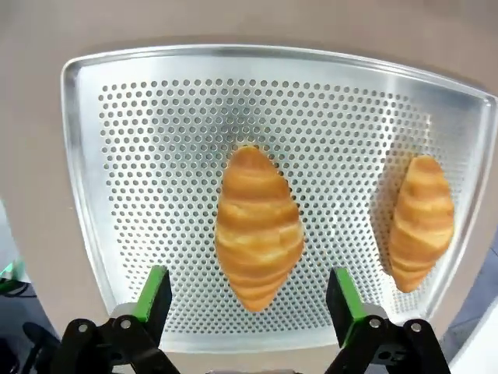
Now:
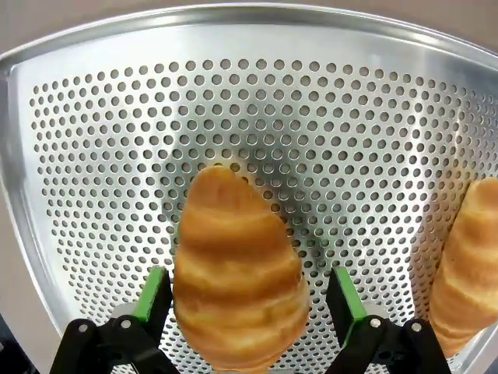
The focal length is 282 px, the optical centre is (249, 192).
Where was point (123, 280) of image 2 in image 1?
[167, 232]
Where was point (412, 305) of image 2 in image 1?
[375, 248]
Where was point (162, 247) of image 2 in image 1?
[202, 203]
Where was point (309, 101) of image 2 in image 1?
[302, 107]
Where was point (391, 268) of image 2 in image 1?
[357, 217]
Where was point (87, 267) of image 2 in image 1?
[137, 225]
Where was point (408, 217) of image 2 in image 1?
[367, 181]
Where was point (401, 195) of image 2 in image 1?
[361, 166]
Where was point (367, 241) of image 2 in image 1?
[340, 197]
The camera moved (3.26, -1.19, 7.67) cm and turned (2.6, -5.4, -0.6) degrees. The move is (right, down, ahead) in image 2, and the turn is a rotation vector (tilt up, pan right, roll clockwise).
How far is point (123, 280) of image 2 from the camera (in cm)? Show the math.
Same point in image 1: (167, 232)
Lens distortion: too large to triangulate
Estimated depth ≈ 16.2 cm
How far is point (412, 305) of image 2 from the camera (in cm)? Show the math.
Same point in image 1: (375, 248)
Lens distortion: too large to triangulate
Estimated depth ≈ 16.8 cm
